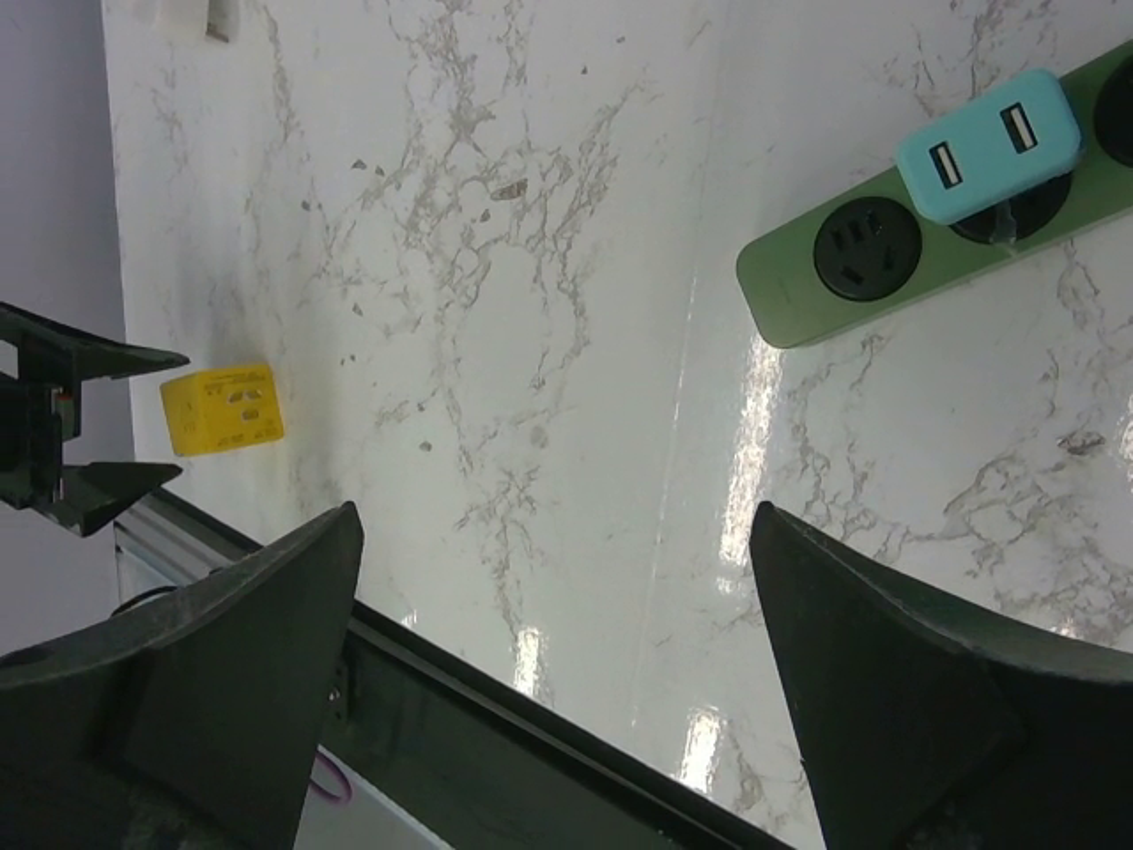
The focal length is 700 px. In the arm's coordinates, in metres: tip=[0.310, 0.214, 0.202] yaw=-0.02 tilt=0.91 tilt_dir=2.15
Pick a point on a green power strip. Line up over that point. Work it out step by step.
Green power strip: pixel (797, 310)
Going straight down, the gripper lands at: (811, 419)
Offset right in the image ≈ 0.002 m
Offset up in the image ≈ 0.046 m
Image right, in the arm's axes = (cos(yaw), sin(yaw)) = (cos(-0.02), sin(-0.02)) = (1.000, -0.020)
Image up, in the arm's axes = (-sin(yaw), cos(yaw)) = (0.020, 1.000)
Move = offset right * image right + offset up * image up = 0.002 * (1.000, -0.020) + 0.046 * (0.020, 1.000) = (0.003, 0.046) m
Target = tip + move = (0.310, 0.214) + (0.003, 0.046) = (0.313, 0.260) m
Length of the move = sqrt(0.003^2 + 0.046^2) = 0.046 m
Lined up before the move (within 0.02 m)? 0.046 >= 0.02, so no
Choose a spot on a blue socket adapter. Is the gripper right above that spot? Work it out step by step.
Blue socket adapter: pixel (1013, 140)
Going straight down, the gripper lands at: (811, 419)
Offset right in the image ≈ 0.072 m
Offset up in the image ≈ 0.088 m
Image right, in the arm's axes = (cos(yaw), sin(yaw)) = (cos(-0.02), sin(-0.02)) = (1.000, -0.020)
Image up, in the arm's axes = (-sin(yaw), cos(yaw)) = (0.020, 1.000)
Move = offset right * image right + offset up * image up = 0.072 * (1.000, -0.020) + 0.088 * (0.020, 1.000) = (0.074, 0.087) m
Target = tip + move = (0.310, 0.214) + (0.074, 0.087) = (0.384, 0.301) m
Length of the move = sqrt(0.074^2 + 0.087^2) = 0.114 m
Lined up (within 0.02 m)? 0.114 >= 0.02, so no
